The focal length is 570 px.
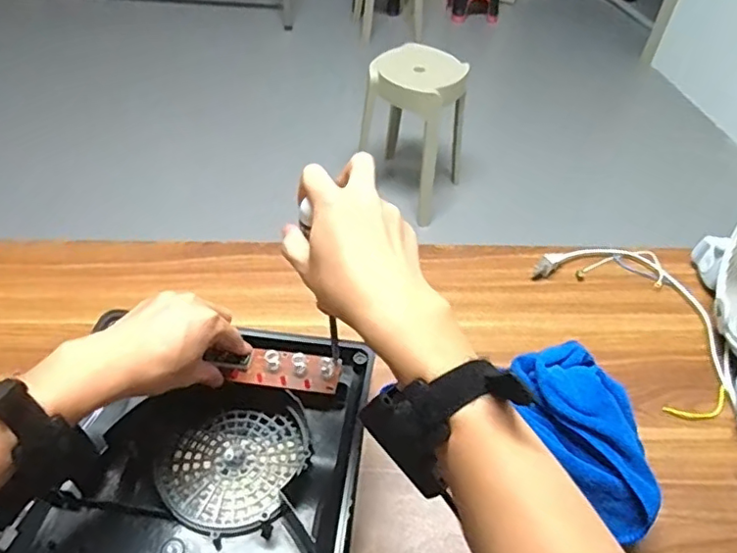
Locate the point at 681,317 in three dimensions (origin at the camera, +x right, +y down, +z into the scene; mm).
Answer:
(363, 47, 667)

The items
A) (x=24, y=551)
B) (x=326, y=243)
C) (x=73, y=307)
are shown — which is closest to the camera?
(x=326, y=243)

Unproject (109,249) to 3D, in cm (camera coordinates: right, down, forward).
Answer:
(-31.7, -3.3, 69.7)

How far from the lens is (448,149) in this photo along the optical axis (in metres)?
1.83

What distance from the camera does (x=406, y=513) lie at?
1.630ft

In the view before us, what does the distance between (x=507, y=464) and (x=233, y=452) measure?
0.30m

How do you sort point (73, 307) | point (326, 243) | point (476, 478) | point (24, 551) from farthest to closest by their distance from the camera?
point (73, 307)
point (24, 551)
point (326, 243)
point (476, 478)

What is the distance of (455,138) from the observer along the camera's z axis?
6.009 ft

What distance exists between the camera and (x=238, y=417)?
0.53 meters

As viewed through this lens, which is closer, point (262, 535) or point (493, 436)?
point (493, 436)

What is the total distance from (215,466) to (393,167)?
1.66 m

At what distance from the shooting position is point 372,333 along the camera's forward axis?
328 millimetres

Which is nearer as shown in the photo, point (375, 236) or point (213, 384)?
point (375, 236)

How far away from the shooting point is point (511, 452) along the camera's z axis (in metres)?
0.29

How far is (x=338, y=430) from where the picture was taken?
51.3cm

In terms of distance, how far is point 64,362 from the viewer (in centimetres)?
38.6

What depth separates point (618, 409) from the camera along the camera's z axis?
18.88 inches

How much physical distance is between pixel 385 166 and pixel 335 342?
1577mm

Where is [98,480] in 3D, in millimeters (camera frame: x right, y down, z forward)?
(-231, 175, 486)

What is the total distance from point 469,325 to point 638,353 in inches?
7.27

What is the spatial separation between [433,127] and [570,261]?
3.332ft

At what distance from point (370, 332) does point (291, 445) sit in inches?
9.42

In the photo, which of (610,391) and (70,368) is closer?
(70,368)
